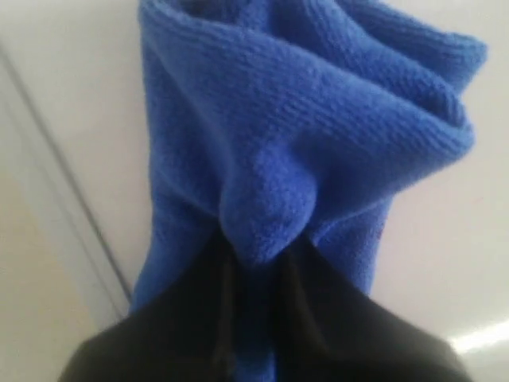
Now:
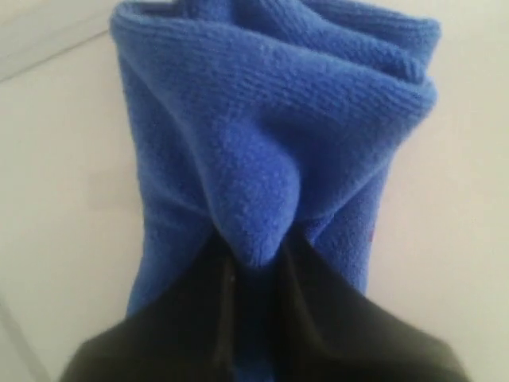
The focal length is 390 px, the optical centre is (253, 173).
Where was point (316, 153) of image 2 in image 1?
moved
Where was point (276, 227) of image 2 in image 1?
moved
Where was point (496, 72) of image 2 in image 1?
out of view
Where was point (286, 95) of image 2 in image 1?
moved
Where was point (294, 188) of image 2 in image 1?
moved
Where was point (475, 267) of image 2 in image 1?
out of view
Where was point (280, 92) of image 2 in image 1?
moved
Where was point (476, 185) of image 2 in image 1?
out of view
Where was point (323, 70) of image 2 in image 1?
moved
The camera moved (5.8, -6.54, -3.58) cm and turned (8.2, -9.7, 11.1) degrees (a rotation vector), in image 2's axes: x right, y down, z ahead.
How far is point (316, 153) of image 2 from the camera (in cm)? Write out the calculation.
Match in image 1: it moved, so can't triangulate
Depth by eye ≈ 10.0 cm
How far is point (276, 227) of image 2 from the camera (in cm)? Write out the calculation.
Match in image 1: it moved, so can't triangulate
Depth by eye ≈ 9.6 cm
